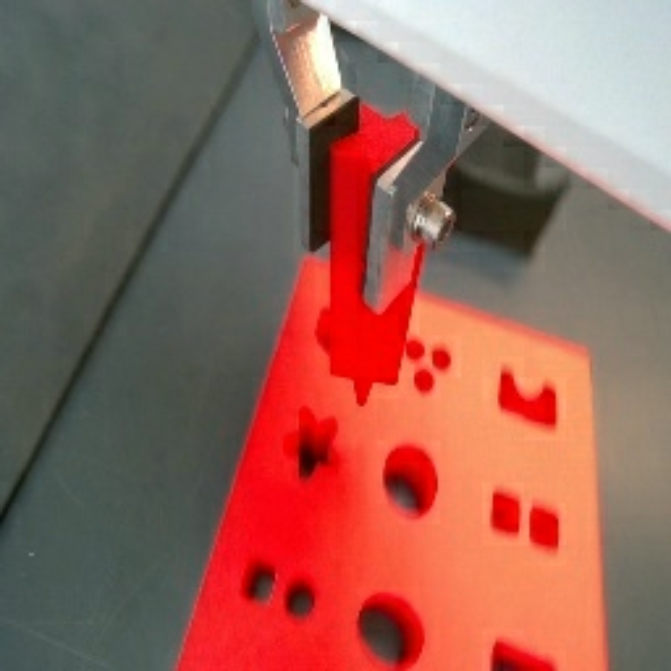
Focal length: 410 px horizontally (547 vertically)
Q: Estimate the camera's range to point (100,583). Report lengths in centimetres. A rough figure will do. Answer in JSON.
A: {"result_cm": 28}
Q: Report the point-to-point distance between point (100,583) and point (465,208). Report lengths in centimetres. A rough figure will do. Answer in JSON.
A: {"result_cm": 38}
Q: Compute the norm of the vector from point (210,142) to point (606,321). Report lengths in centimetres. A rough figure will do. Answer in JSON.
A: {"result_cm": 43}
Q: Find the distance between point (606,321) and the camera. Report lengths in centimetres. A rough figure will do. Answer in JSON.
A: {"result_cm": 39}
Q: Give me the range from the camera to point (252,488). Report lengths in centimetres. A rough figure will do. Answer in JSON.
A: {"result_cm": 26}
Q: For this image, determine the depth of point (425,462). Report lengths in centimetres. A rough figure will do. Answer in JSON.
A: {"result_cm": 28}
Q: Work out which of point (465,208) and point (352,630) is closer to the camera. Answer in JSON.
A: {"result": "point (352,630)"}
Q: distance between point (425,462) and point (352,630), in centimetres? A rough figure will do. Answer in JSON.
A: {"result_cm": 9}
